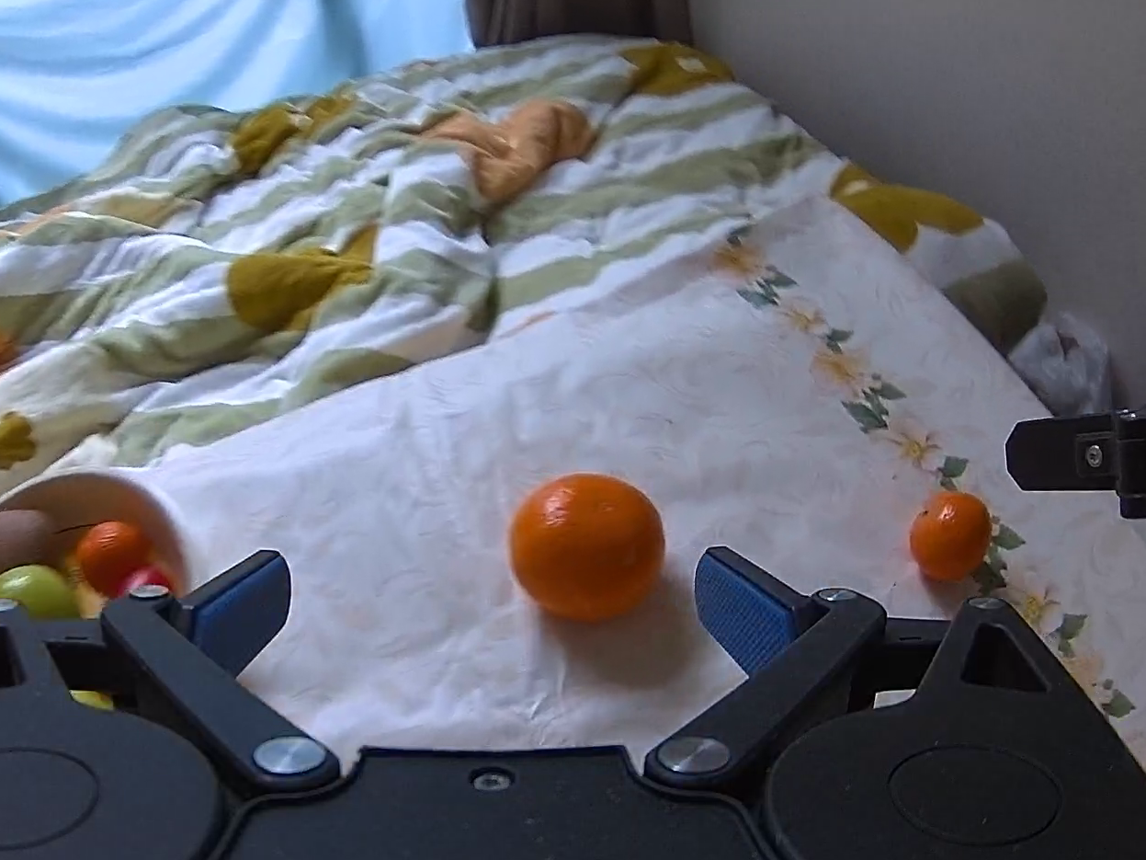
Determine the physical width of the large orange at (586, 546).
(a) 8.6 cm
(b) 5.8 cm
b
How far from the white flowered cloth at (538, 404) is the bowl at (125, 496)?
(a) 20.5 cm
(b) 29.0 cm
a
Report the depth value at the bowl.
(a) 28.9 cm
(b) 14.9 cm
a
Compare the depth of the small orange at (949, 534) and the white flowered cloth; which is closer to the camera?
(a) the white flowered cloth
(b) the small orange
b
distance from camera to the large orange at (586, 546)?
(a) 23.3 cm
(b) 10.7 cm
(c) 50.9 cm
a
